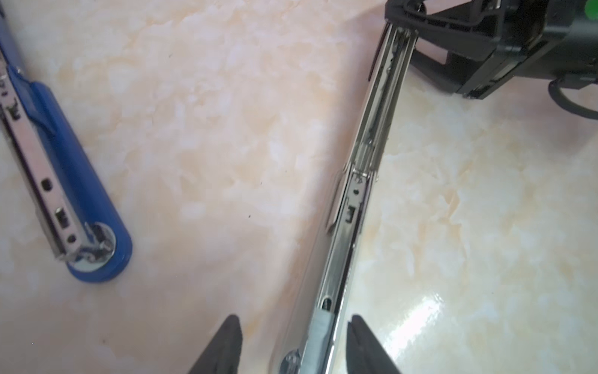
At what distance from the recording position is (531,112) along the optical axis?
0.833ft

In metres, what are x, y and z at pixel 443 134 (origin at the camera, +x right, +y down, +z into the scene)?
(0.131, -0.045, 0.232)

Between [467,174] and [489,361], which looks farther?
[467,174]

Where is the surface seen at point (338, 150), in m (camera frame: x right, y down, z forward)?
(0.033, -0.028, 0.212)

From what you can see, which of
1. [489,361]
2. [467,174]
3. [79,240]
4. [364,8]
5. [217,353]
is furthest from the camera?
[364,8]

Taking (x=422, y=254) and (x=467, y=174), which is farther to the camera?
(x=467, y=174)

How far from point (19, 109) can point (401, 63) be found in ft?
0.90

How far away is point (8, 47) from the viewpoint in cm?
17.5

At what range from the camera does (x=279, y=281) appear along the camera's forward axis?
6.98 inches

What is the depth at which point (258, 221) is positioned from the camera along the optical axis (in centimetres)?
18.7

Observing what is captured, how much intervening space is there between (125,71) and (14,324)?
0.18m

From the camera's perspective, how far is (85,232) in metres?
0.15

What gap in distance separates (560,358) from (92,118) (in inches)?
15.35

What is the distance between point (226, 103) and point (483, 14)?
191mm

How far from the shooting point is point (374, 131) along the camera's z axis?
0.661 feet

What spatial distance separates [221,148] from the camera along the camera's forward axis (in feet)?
0.65

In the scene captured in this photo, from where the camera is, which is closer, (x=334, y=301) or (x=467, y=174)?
(x=334, y=301)

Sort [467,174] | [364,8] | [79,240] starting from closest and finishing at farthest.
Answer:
[79,240]
[467,174]
[364,8]

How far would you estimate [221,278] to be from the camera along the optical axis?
0.566 ft

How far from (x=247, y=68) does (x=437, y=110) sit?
0.18 m

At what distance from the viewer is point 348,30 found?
0.25 meters

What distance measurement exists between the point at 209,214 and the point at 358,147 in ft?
0.40

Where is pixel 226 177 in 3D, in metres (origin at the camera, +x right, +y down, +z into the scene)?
(-0.057, -0.006, 0.193)
